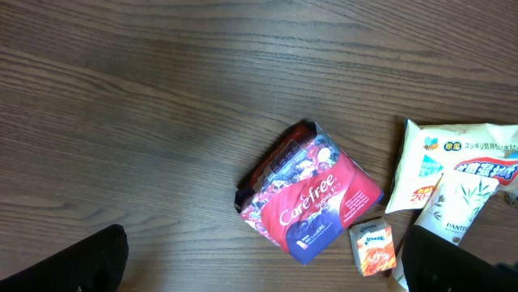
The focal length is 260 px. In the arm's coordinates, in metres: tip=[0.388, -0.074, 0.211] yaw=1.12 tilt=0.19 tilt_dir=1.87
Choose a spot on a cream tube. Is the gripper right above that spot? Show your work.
Cream tube: pixel (463, 191)
Spot straight below the gripper: (232, 115)
Offset right in the image ≈ 0.284 m
Offset up in the image ≈ -0.094 m
Image right, in the arm's axes = (cos(yaw), sin(yaw)) = (cos(1.12), sin(1.12)) = (0.436, 0.900)
Image up, in the arm's axes = (-sin(yaw), cos(yaw)) = (-0.900, 0.436)
Move = offset right × image right + offset up × image up = 0.284 × (0.436, 0.900) + (-0.094) × (-0.900, 0.436) = (0.208, 0.215) m
Target = tip + move = (0.388, -0.074) + (0.208, 0.215) = (0.596, 0.141) m
Distance to move = √(0.208² + 0.215²) = 0.299 m
Lined up (within 0.02 m)? 0.299 ≥ 0.02, so no
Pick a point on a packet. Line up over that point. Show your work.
Packet: pixel (308, 191)
Spot straight below the gripper: (232, 115)
Offset right in the image ≈ 0.076 m
Offset up in the image ≈ -0.069 m
Image right, in the arm's axes = (cos(yaw), sin(yaw)) = (cos(1.12), sin(1.12)) = (0.436, 0.900)
Image up, in the arm's axes = (-sin(yaw), cos(yaw)) = (-0.900, 0.436)
Move = offset right × image right + offset up × image up = 0.076 × (0.436, 0.900) + (-0.069) × (-0.900, 0.436) = (0.095, 0.038) m
Target = tip + move = (0.388, -0.074) + (0.095, 0.038) = (0.483, -0.036) m
Distance to move = √(0.095² + 0.038²) = 0.102 m
Lined up before the move (within 0.02 m)? 0.102 ≥ 0.02, so no
